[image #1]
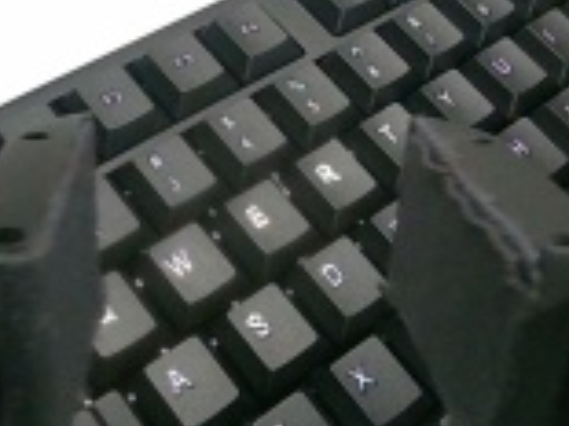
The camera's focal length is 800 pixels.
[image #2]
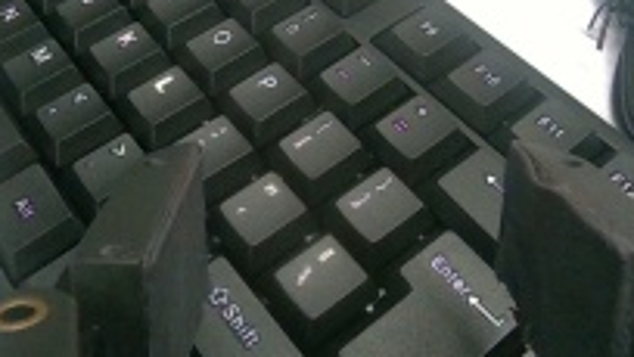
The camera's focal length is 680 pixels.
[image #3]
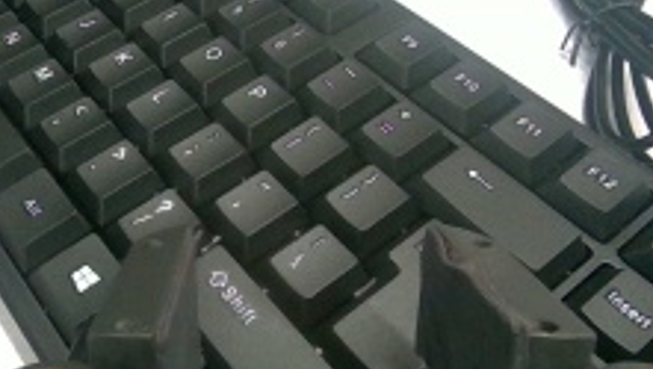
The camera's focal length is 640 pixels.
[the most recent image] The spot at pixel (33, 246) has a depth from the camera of 5.1 in.
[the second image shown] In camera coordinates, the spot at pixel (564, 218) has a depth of 3.1 in.
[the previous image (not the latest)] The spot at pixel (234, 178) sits 5.6 in from the camera.
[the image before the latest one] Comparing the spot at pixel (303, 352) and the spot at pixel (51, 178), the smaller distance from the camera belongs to the spot at pixel (303, 352).
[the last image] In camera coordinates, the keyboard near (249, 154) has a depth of 5.9 in.
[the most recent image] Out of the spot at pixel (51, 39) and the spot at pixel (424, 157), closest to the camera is the spot at pixel (424, 157).
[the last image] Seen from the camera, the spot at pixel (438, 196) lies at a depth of 5.5 in.
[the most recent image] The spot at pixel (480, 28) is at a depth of 8.4 in.
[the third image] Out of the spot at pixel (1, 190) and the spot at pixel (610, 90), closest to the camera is the spot at pixel (1, 190).
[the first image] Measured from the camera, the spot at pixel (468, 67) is 7.7 in away.
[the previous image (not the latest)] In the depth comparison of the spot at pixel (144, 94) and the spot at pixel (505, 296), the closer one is the spot at pixel (505, 296).
